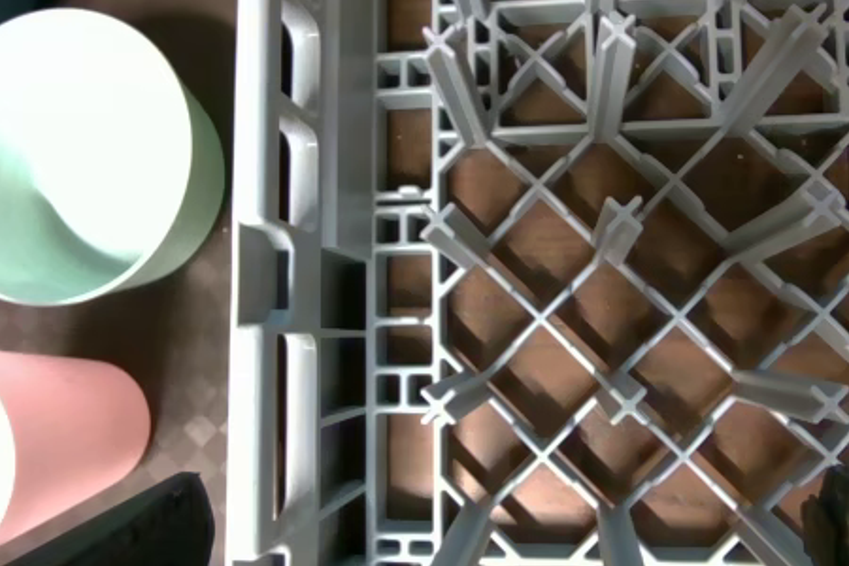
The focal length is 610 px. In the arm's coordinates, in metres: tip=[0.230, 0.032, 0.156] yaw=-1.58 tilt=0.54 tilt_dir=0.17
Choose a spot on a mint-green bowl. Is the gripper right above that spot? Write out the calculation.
Mint-green bowl: pixel (72, 166)
Going straight down, the gripper lands at: (543, 419)
Offset right in the image ≈ -0.220 m
Offset up in the image ≈ 0.114 m
Image right, in the arm's axes = (cos(yaw), sin(yaw)) = (cos(-1.58), sin(-1.58)) = (-0.009, -1.000)
Image up, in the arm's axes = (-sin(yaw), cos(yaw)) = (1.000, -0.009)
Move = offset right * image right + offset up * image up = -0.220 * (-0.009, -1.000) + 0.114 * (1.000, -0.009) = (0.116, 0.219) m
New position = tip + move = (0.230, 0.032) + (0.116, 0.219) = (0.346, 0.251) m
Distance to move = sqrt(0.116^2 + 0.219^2) = 0.248 m
Lined up (within 0.02 m)? 0.248 >= 0.02, so no
